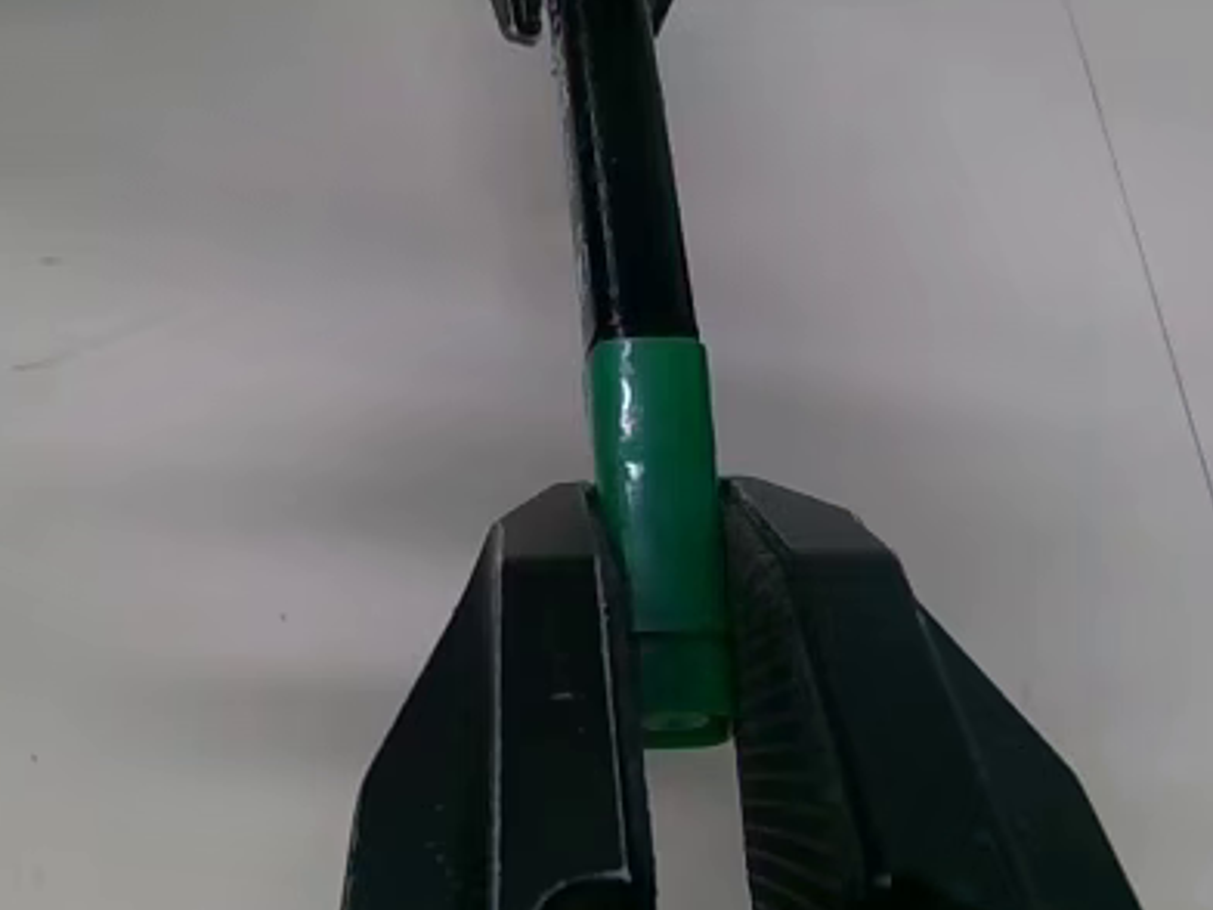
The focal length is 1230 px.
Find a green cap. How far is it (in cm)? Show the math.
Pixel: (654, 524)
Endpoints: (644, 339), (680, 746)
Apparent size = √((680 - 644)² + (746 - 339)²) = 409 px
Physical size ≈ 3.3 cm
Depth = focal length × physical size / apparent size = 1230 × 3.3 / 409 = 9.9 cm
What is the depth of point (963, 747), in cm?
6.5
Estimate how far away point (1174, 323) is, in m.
0.30
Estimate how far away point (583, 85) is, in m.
0.11
